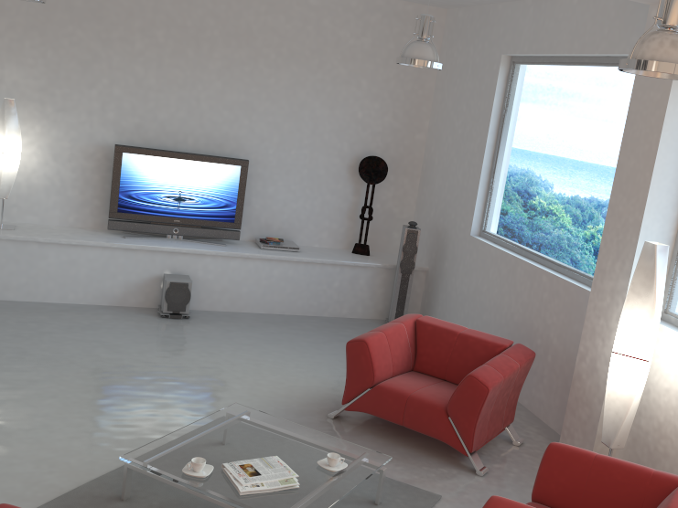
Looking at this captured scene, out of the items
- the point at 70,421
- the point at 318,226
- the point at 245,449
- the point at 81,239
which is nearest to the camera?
the point at 245,449

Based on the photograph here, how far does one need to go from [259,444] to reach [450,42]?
566 centimetres

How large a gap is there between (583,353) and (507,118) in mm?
2877

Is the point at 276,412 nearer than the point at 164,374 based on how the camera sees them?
Yes

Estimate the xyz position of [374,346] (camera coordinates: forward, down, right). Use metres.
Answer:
(5.94, 0.68, 0.26)

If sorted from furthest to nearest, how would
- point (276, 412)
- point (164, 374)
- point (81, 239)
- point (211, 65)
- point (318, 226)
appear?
1. point (318, 226)
2. point (211, 65)
3. point (81, 239)
4. point (164, 374)
5. point (276, 412)

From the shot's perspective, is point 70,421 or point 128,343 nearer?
point 70,421

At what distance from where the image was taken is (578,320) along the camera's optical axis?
631 cm

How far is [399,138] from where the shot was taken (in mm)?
9310

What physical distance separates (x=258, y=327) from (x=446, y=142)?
114 inches

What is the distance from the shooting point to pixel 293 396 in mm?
6461

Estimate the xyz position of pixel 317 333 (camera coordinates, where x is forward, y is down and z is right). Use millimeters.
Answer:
(8224, 810, -211)

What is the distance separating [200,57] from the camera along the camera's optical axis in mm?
8485

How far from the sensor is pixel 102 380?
627 centimetres

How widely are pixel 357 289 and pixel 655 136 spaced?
425 centimetres

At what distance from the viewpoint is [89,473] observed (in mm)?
4845

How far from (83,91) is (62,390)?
3.50m

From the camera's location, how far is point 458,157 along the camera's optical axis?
8.56m

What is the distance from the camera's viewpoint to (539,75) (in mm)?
7384

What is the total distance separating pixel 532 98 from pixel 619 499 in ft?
14.1

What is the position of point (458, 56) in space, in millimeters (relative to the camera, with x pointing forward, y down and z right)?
(8742, -2144, 1298)

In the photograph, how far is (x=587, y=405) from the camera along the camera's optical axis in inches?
228
